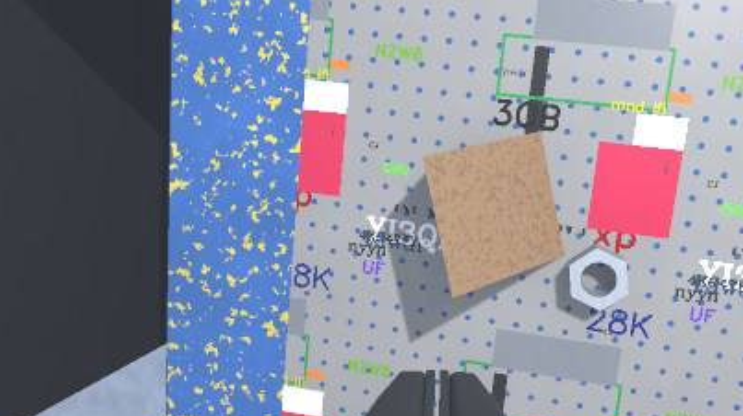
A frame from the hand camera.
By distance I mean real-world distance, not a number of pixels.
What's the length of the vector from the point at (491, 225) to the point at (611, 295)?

0.099 m.

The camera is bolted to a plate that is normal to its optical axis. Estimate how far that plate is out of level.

17 degrees.

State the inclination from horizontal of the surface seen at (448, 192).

49 degrees.

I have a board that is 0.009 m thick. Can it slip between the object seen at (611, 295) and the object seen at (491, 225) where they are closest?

No.

